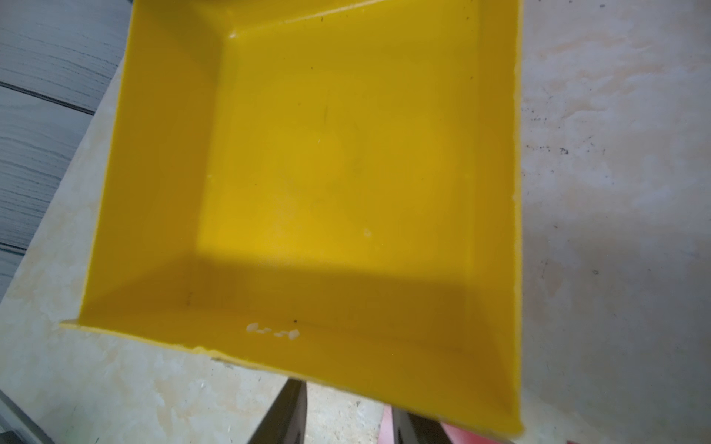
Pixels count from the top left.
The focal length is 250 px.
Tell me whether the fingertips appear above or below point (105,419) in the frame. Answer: Above
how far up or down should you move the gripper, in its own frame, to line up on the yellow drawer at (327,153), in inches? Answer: Up by 2.4 in
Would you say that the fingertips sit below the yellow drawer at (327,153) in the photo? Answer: Yes
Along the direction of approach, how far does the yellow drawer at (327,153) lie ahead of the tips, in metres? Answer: Roughly 0.092 m
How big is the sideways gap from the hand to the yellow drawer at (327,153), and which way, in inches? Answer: Left by 0.6 in
